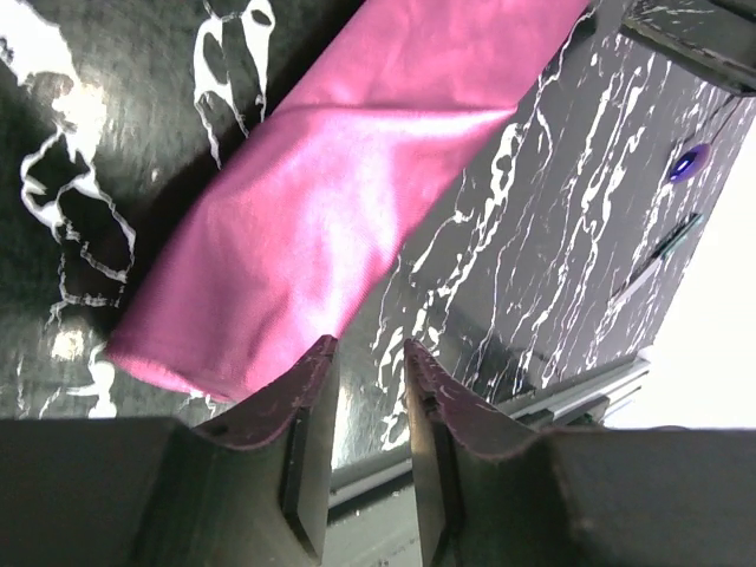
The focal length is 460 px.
<question>Looking at this frame, how far are the fingertips from the cloth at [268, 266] (centimeters)?</question>
<answer>roughly 4.3 cm</answer>
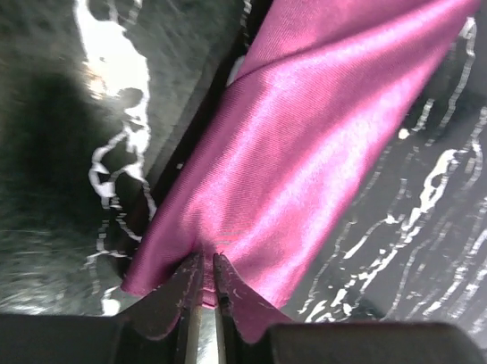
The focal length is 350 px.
<question>Looking at this frame, how far are the fingertips from the cloth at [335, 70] (centimeters)?</question>
<answer>roughly 9.1 cm</answer>
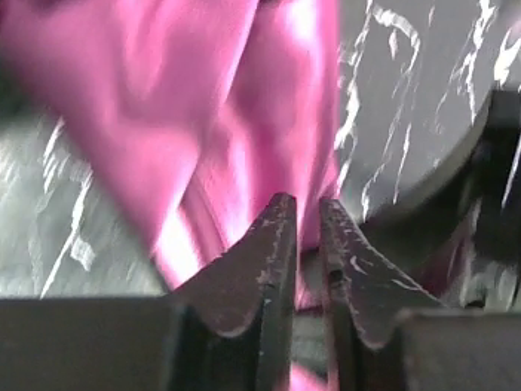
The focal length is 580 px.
<question>Looking at this frame, how far are the fingertips from the cloth at [178, 49] (centimeters)?</question>
<answer>roughly 5.1 cm</answer>
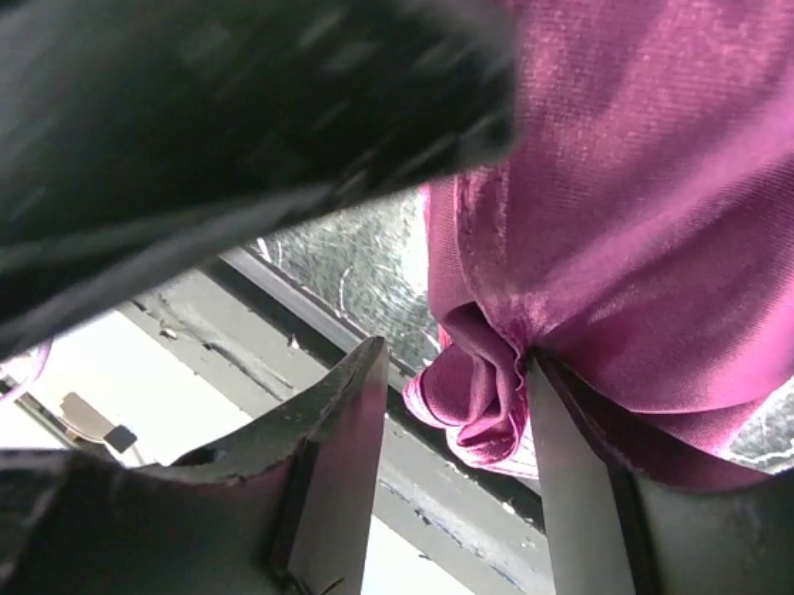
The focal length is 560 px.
<question>Looking at this frame, how far are the fingertips from the cloth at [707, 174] (centimeters)?</question>
<answer>roughly 8.0 cm</answer>
